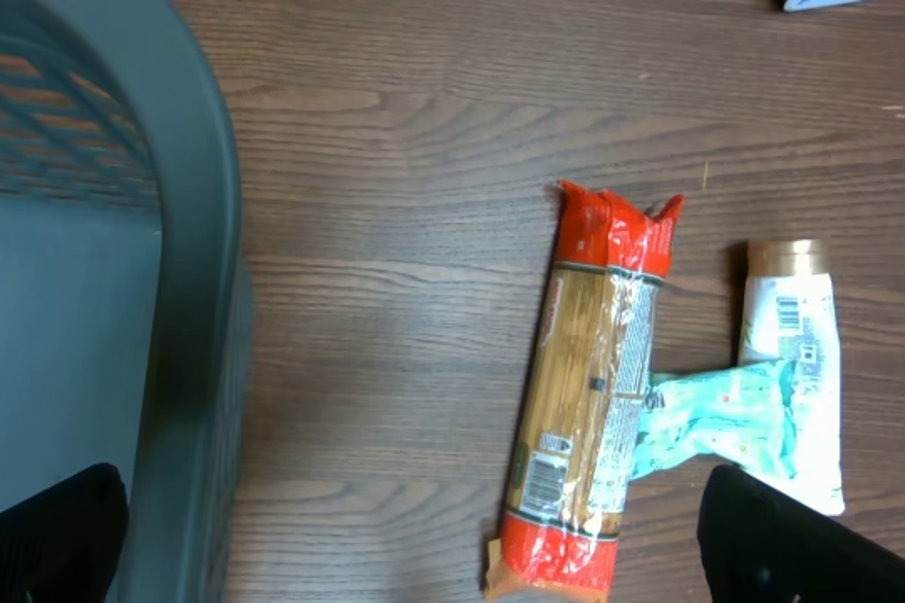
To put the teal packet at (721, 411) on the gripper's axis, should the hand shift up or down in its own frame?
Go down.
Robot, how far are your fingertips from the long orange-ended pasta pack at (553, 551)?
Looks like 332 millimetres.
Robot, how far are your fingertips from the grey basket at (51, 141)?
Looks like 221 millimetres.
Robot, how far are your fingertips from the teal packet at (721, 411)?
Looks like 372 millimetres.
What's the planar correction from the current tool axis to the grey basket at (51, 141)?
The gripper should go 147 millimetres to the left and 34 millimetres up.
